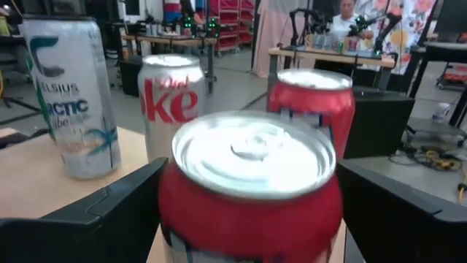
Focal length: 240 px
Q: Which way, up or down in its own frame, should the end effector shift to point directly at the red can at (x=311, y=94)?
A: It's up.
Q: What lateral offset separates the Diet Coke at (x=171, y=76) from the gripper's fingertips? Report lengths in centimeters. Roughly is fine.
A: I'd say 6 cm to the left.
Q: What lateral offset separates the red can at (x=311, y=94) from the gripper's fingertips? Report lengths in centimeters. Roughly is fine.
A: I'd say 4 cm to the right.
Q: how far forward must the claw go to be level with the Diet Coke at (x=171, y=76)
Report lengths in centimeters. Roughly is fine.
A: Around 11 cm forward.
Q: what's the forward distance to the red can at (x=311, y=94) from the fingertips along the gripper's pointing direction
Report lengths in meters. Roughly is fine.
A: 0.06 m ahead.
